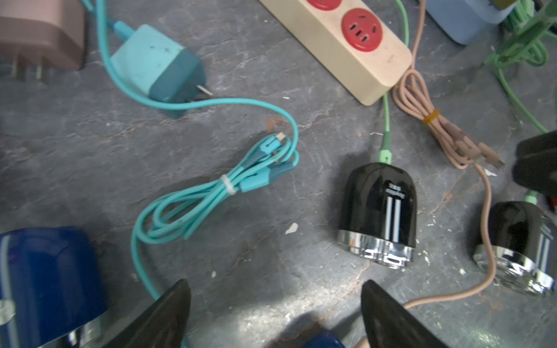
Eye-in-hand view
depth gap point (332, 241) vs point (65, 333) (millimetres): 64
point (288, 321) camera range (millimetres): 143
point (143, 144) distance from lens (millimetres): 143
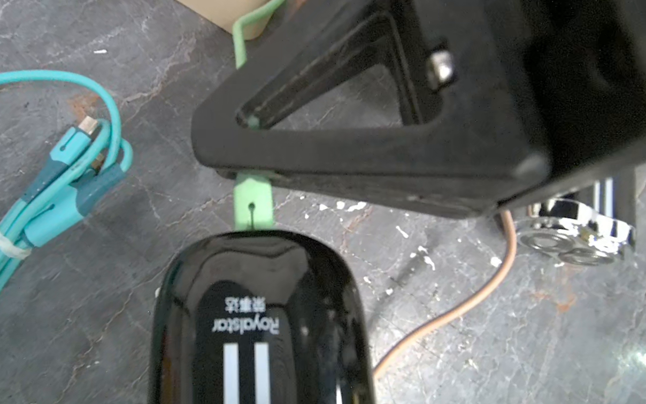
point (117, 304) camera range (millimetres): 135
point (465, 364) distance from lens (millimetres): 186
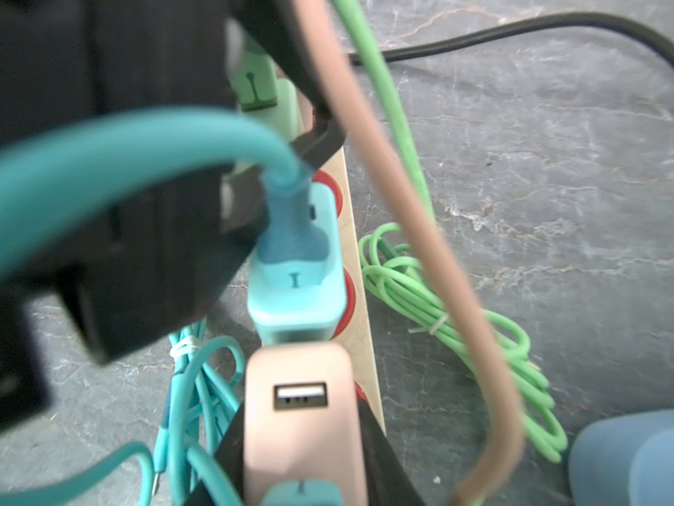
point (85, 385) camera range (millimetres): 133
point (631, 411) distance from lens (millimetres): 138
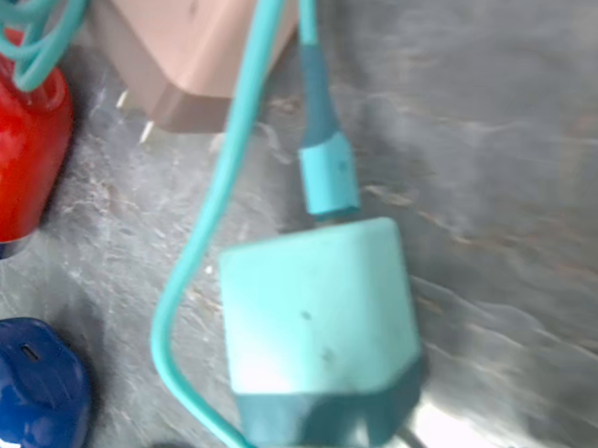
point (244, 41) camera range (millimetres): 108
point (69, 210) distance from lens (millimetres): 189
